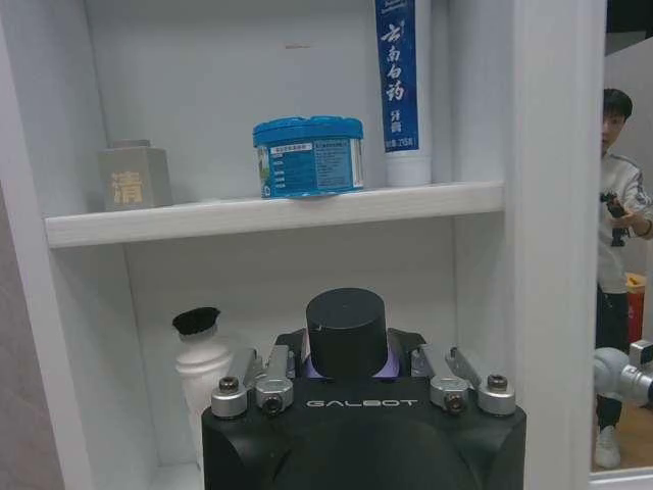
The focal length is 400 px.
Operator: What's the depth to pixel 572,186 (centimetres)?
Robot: 21.5 cm
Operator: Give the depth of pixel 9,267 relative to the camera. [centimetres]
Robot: 30.8 cm
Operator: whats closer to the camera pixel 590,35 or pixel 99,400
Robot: Pixel 590,35
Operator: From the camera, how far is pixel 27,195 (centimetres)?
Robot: 20.6 cm
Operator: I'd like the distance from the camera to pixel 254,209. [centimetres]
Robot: 22.1 cm
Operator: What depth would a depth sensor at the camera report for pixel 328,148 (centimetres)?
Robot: 21.7 cm
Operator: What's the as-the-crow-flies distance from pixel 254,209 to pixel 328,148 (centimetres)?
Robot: 5.2 cm
